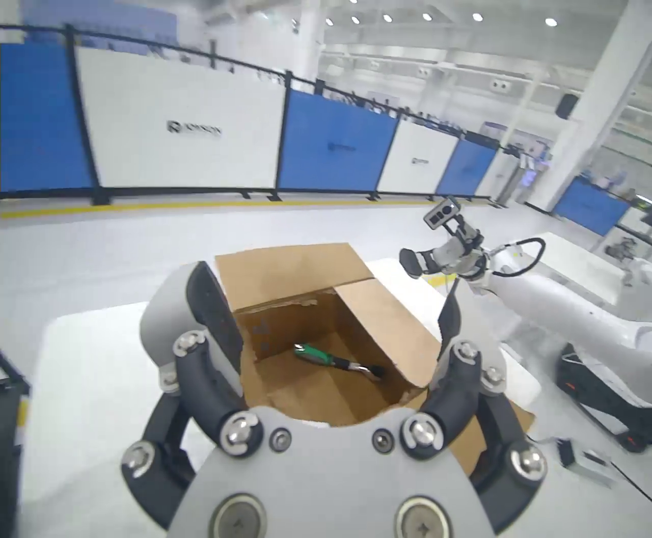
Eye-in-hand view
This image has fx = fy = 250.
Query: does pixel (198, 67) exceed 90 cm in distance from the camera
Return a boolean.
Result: true
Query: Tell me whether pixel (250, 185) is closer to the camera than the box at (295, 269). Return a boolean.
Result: false
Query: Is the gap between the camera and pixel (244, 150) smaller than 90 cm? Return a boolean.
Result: false
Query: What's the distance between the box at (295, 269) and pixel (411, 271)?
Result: Around 21.0 cm, point to point.
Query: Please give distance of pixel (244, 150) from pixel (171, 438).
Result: ~252.2 cm
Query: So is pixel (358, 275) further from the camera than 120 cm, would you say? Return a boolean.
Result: false
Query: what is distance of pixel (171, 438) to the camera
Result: 6.9 cm or so.
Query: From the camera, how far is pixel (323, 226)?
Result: Looks like 243.9 cm.
